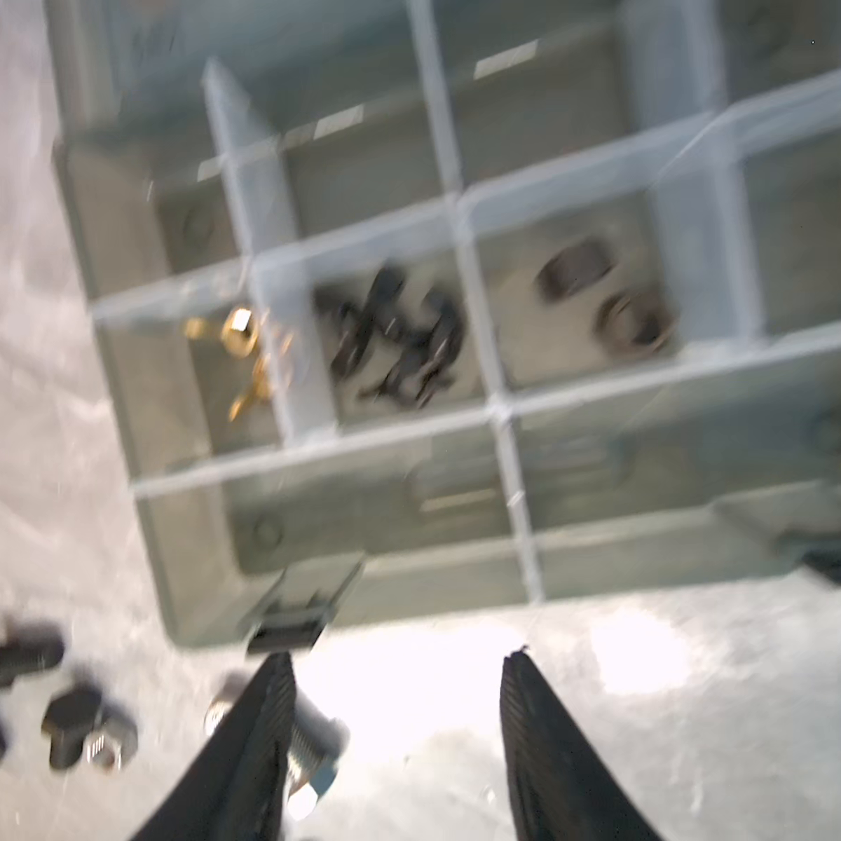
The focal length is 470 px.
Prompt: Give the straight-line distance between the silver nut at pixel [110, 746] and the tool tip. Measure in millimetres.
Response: 250 mm

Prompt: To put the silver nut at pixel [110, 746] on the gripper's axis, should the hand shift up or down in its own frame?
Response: down

